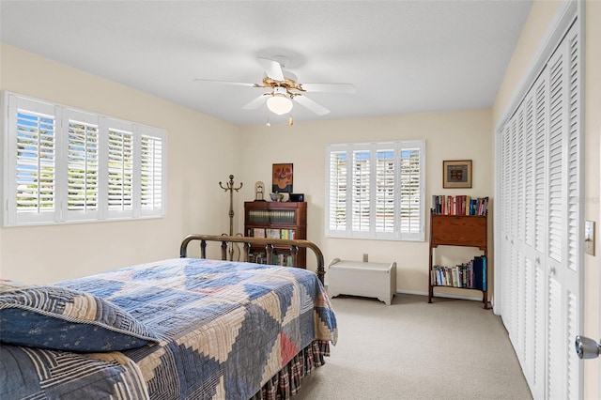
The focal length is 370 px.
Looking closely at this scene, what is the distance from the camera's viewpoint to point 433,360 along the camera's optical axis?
300cm

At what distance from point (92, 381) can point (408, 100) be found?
4135 millimetres

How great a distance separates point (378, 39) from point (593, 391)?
7.87 feet

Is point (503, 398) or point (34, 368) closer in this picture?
point (34, 368)

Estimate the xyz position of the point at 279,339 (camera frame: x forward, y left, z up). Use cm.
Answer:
(215, 12, -81)

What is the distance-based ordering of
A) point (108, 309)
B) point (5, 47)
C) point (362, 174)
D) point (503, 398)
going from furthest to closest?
point (362, 174) > point (5, 47) > point (503, 398) > point (108, 309)

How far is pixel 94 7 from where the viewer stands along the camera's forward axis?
2354 millimetres

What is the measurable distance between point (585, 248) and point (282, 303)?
1.50 meters

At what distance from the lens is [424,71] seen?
3.41 meters

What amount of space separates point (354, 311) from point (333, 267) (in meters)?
0.71

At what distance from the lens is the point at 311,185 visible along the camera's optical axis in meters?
5.63

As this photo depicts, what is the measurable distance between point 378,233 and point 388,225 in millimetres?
172

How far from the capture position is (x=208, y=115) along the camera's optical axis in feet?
17.2

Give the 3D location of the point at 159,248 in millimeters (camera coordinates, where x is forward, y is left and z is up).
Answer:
(4422, 1693, -579)

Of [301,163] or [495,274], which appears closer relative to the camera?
[495,274]

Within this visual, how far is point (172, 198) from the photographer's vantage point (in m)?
4.64

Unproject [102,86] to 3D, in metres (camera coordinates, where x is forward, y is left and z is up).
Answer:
(3.69, 1.98, 1.13)

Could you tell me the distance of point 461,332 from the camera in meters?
3.61

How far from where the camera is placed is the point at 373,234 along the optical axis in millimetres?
5254

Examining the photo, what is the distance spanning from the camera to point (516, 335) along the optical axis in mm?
3041

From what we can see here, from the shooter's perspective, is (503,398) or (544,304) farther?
(503,398)

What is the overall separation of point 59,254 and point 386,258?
388 cm

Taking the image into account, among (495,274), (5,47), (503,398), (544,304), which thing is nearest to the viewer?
(544,304)
